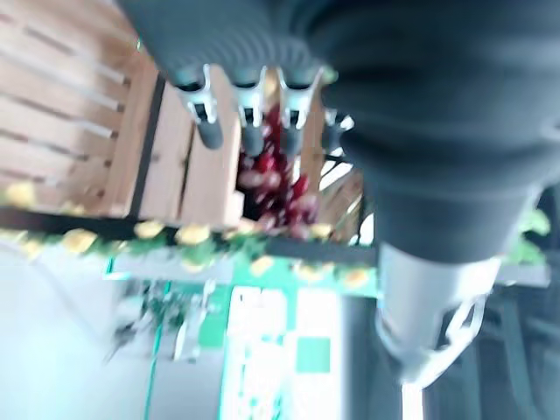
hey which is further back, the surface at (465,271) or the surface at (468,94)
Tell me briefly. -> The surface at (465,271), by depth.
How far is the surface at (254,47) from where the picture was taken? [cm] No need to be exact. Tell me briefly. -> Roughly 8 centimetres from the viewpoint.
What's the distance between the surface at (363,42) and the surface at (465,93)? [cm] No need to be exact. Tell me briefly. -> Around 3 centimetres, point to point.
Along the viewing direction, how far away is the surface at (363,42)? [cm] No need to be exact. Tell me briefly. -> Around 8 centimetres.
